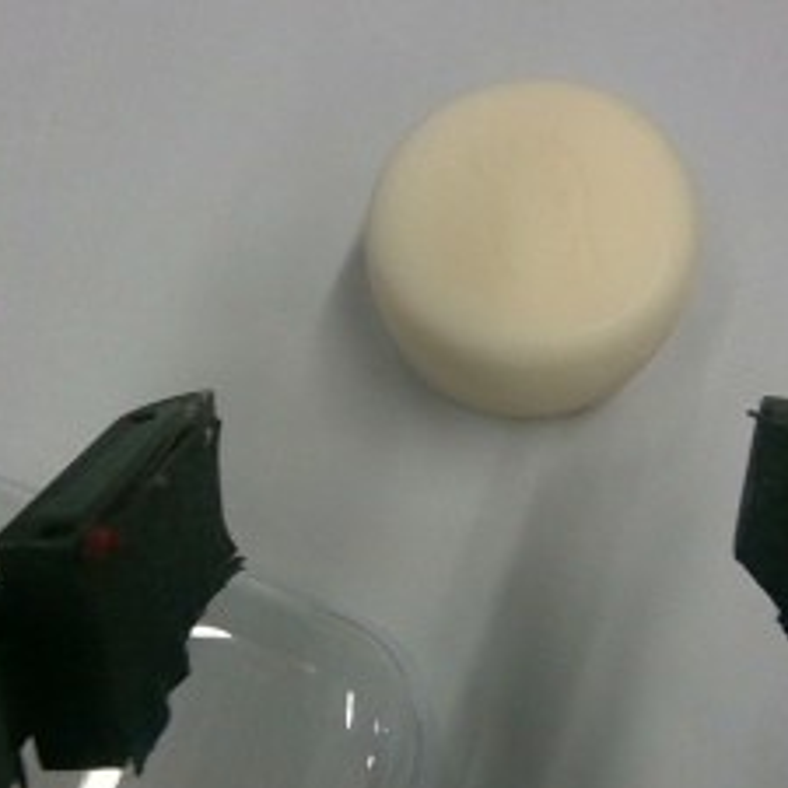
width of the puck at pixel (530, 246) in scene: 6 cm
